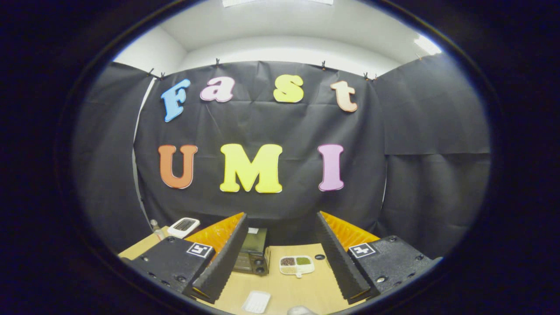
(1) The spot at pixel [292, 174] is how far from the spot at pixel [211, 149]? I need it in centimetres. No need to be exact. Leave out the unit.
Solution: 50
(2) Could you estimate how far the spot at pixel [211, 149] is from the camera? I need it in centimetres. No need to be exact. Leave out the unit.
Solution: 74
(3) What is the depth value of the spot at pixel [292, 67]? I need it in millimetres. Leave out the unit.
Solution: 794
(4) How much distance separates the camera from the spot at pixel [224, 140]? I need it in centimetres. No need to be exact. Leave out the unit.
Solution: 75
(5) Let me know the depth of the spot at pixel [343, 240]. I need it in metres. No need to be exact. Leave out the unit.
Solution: 0.08
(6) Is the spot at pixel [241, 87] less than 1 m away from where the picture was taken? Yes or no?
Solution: Yes.
